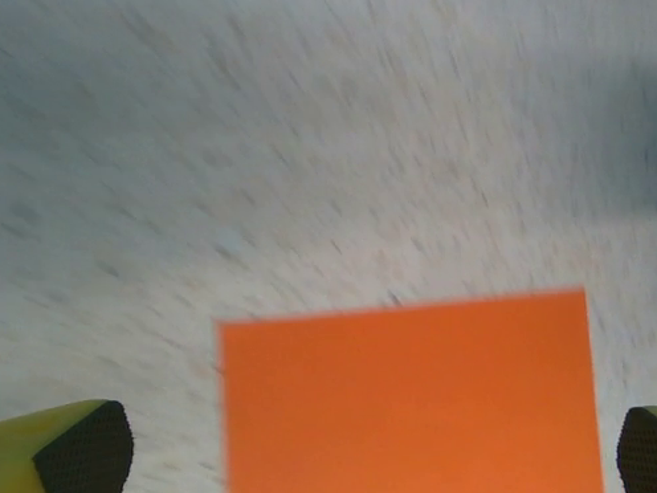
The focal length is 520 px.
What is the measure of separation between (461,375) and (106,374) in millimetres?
143

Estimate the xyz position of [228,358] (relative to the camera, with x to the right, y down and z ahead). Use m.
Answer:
(-0.035, 0.040, 0.188)

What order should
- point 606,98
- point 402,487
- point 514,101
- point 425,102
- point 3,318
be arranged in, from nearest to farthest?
1. point 3,318
2. point 402,487
3. point 425,102
4. point 514,101
5. point 606,98

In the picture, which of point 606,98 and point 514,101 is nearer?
point 514,101

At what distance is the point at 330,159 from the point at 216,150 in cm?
4.6

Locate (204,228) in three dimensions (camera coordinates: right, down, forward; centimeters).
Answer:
(-4.4, -0.7, 18.9)

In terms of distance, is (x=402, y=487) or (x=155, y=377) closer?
(x=155, y=377)

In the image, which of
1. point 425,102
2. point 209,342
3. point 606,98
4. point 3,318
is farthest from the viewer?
point 606,98

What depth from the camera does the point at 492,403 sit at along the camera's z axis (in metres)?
0.232

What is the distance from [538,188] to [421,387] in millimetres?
118

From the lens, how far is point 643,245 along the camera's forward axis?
0.284 meters

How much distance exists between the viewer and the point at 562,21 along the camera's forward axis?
27.4cm

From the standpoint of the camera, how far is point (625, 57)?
294 millimetres

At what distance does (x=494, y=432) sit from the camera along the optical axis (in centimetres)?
23.1

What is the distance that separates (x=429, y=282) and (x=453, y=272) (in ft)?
0.045

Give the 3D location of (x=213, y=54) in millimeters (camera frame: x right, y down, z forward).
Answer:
(-43, -72, 196)

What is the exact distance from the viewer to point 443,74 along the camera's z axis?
0.780 feet

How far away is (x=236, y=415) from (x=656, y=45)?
328mm

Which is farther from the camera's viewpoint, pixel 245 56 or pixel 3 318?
pixel 245 56

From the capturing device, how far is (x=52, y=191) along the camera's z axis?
17.1 centimetres

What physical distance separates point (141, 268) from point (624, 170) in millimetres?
261

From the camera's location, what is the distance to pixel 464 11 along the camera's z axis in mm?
247

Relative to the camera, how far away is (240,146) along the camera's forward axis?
197 millimetres
